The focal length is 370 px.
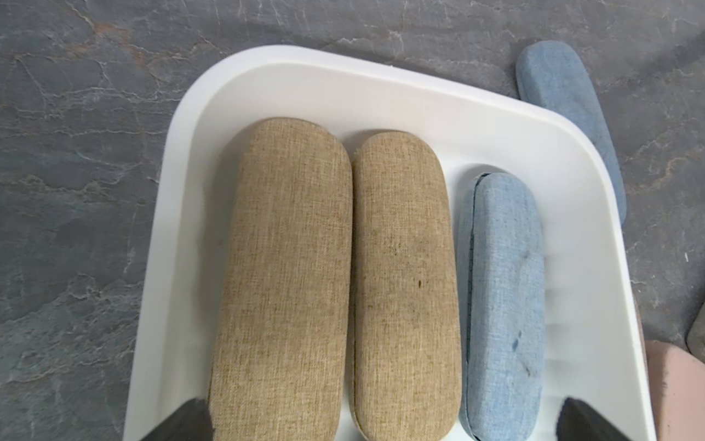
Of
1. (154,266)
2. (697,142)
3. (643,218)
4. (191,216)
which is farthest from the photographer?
(697,142)

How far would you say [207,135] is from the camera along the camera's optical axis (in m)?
0.16

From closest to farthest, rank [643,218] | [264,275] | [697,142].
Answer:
[264,275] → [643,218] → [697,142]

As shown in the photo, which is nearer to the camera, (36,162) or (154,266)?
(154,266)

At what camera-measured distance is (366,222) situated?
0.647ft

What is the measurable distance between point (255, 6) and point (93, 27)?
0.09 m

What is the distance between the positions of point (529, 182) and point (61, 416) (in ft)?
0.92

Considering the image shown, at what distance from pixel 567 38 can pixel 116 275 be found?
413mm

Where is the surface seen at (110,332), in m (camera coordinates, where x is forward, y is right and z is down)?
(0.187, -0.113, 0.049)

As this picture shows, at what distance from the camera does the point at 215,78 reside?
0.15 meters

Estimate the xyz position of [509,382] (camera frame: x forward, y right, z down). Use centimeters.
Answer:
(20.8, 9.2, 8.7)

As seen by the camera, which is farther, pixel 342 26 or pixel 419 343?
pixel 342 26

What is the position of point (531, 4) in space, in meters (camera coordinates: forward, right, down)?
(0.334, 0.176, -0.197)

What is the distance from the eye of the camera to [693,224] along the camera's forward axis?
1.170ft

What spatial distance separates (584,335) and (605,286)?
0.03 meters

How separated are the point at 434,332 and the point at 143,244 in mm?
154

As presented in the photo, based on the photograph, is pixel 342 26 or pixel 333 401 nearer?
pixel 333 401

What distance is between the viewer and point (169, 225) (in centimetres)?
13.7

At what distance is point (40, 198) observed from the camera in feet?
0.62

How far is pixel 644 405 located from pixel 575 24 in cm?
33.3

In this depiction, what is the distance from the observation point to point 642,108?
1.195 ft

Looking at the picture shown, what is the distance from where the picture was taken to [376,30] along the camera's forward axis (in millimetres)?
269

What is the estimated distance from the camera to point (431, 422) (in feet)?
0.61
